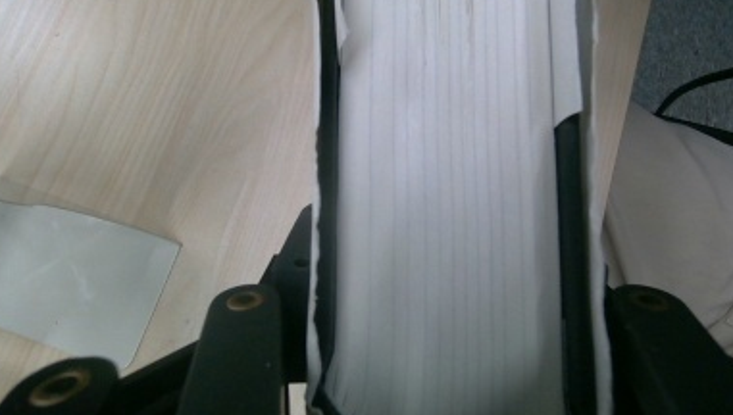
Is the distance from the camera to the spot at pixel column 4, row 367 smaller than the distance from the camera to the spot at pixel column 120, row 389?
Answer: no
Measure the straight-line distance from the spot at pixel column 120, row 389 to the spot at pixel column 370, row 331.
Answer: 1.5in
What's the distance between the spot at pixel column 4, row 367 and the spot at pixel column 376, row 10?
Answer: 12.6in
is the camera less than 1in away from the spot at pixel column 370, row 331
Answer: no
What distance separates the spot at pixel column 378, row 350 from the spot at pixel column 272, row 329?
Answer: 0.7in
